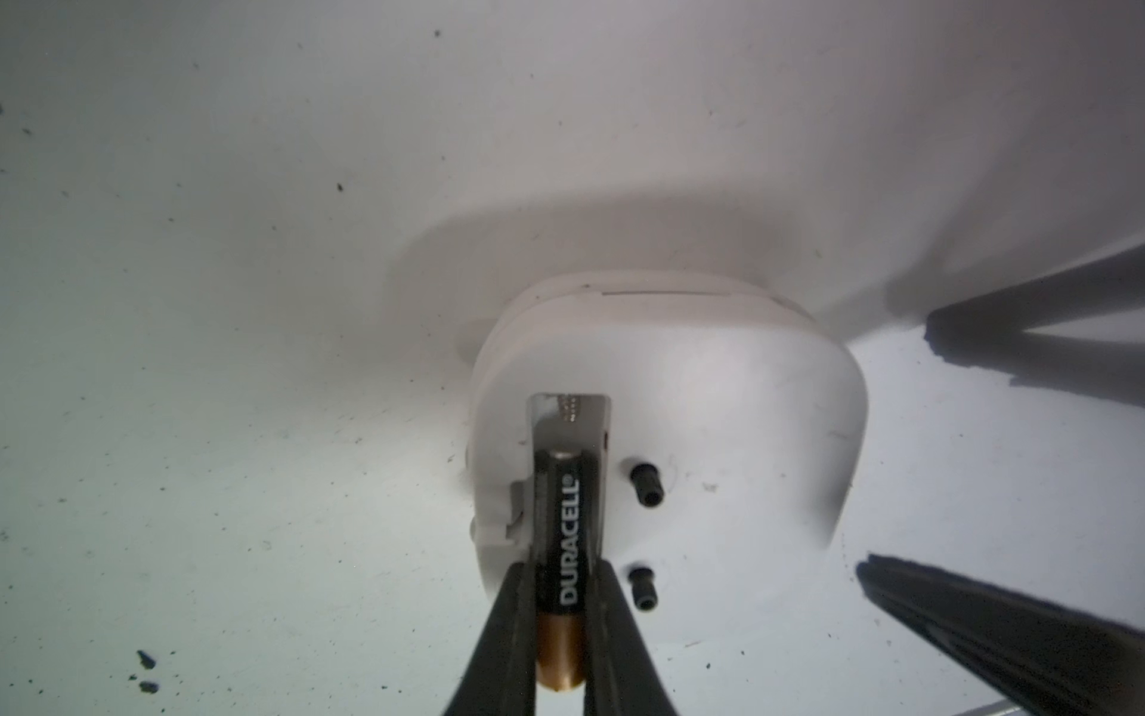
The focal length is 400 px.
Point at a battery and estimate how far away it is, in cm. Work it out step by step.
Location: (562, 488)
Edges: (537, 570), (587, 570)
Size in the image = 587 − 537 = 50 px
Real size ≈ 1.1 cm
Depth = focal length × real size / size in the image = 400 × 1.1 / 50 = 8.8 cm
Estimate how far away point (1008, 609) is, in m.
0.079
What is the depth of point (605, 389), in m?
0.083
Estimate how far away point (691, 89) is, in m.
0.091
